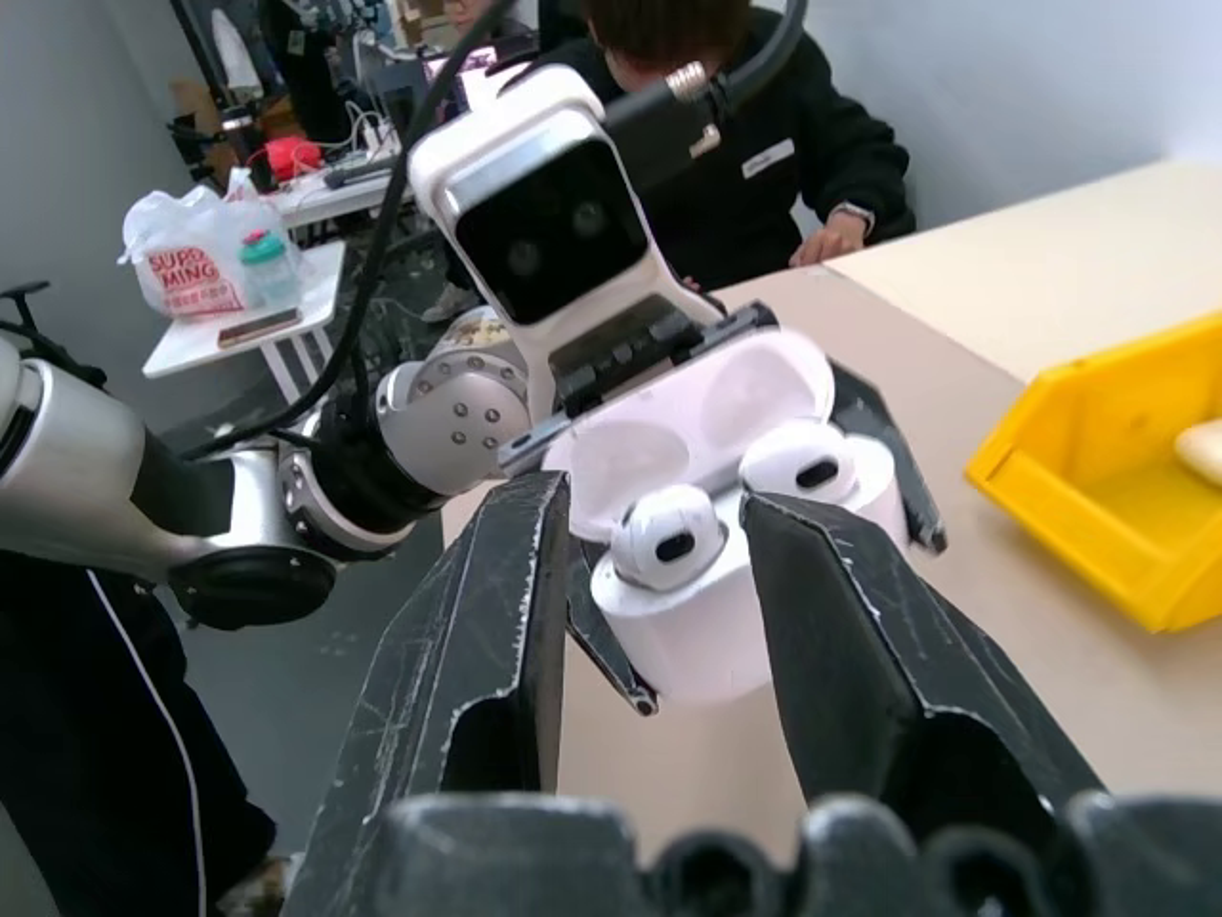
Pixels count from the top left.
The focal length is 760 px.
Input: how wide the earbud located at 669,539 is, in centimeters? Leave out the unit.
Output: 1.9
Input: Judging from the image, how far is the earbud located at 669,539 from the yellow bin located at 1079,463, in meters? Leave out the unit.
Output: 0.338
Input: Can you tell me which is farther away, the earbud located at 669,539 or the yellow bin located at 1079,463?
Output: yellow bin
